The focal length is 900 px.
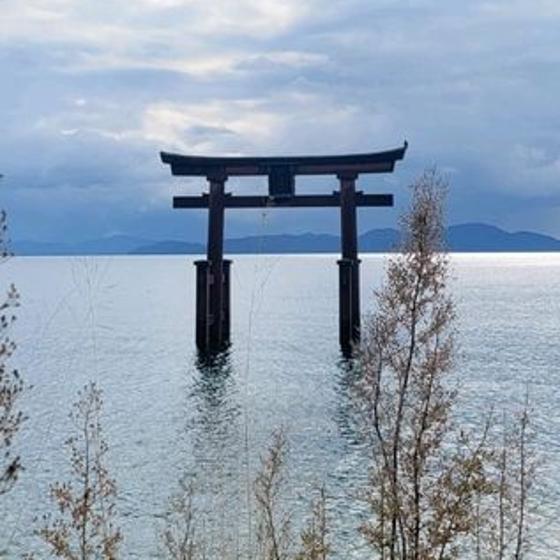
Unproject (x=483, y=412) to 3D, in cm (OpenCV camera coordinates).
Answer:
(604, 391, 2698)

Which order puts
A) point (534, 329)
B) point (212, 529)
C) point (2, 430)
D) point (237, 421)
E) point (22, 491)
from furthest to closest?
point (534, 329) → point (237, 421) → point (22, 491) → point (212, 529) → point (2, 430)

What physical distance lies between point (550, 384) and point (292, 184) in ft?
40.7

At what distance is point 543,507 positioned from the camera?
671 inches

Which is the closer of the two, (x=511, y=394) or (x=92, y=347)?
(x=511, y=394)

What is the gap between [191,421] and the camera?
26837 millimetres

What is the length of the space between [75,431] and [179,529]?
10281mm

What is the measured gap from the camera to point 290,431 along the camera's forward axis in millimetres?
25127

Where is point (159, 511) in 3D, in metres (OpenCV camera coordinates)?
(-2.29, 4.42, 17.82)

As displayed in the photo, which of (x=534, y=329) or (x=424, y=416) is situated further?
(x=534, y=329)

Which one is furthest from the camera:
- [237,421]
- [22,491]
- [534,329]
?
[534,329]

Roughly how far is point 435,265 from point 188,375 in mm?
32521

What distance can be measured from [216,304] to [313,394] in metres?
8.46

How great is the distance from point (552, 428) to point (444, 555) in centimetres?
2279

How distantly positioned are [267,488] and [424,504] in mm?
771

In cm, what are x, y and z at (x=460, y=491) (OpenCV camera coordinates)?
(75, 88, 381)

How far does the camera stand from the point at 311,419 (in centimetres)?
2705

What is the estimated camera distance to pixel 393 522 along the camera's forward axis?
405 cm

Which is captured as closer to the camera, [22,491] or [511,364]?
[22,491]

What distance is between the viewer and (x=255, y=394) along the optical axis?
103 feet

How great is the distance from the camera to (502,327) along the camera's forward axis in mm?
60200

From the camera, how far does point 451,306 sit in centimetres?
425

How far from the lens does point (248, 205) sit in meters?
36.7
